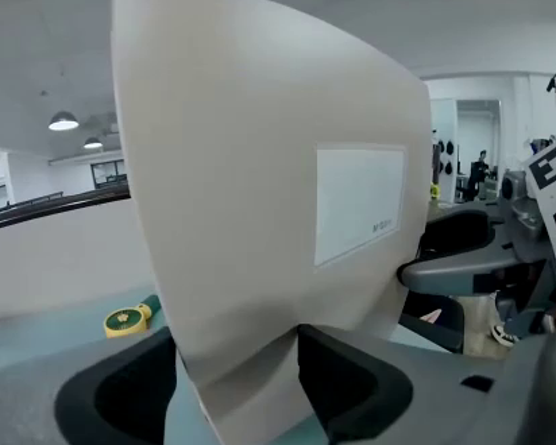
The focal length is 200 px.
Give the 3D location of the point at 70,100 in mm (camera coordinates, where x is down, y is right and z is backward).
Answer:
(-2863, -4438, -2656)

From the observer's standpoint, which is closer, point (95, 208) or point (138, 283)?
point (95, 208)

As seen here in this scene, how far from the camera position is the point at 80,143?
13.835 ft

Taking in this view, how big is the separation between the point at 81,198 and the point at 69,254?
13.9cm

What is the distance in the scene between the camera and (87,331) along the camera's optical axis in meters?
0.266

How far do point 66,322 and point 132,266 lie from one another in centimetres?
21.4

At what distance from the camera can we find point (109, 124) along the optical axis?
4339 mm

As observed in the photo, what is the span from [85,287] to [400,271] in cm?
62.4

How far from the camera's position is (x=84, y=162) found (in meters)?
4.788

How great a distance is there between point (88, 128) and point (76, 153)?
1.152 meters

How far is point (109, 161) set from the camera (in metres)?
5.418

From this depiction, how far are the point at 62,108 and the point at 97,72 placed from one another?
1.568 metres

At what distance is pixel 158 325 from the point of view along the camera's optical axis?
32.2 centimetres

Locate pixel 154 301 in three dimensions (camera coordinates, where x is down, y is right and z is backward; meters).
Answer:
(0.174, -0.262, -0.368)

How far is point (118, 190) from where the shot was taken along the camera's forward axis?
15.61 inches

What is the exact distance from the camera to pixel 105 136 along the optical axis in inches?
175.76

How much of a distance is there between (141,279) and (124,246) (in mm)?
106

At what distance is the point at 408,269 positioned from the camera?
15.4cm

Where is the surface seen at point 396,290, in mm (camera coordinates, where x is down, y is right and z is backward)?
(63, 114, -181)

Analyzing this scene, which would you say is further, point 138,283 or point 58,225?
point 138,283
